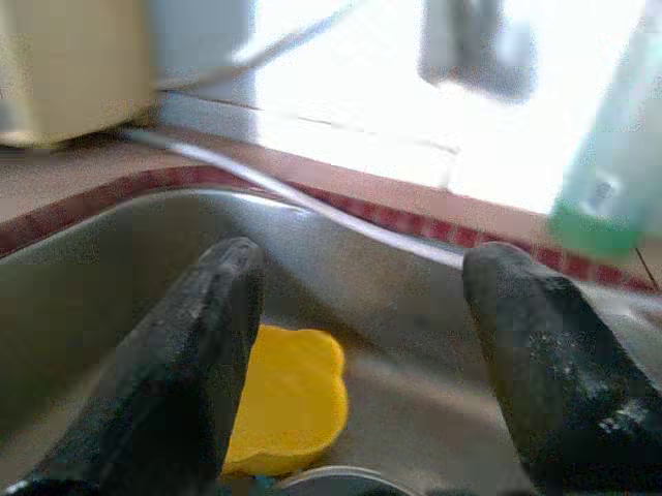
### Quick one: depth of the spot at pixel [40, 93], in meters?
0.297 meters

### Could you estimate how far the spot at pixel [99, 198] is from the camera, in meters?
0.303 meters

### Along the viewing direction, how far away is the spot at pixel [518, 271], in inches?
3.2 inches

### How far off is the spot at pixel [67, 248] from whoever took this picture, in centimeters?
28.0 centimeters

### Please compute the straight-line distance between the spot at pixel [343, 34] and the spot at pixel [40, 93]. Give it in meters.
0.236 meters

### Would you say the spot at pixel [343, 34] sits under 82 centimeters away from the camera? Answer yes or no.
yes

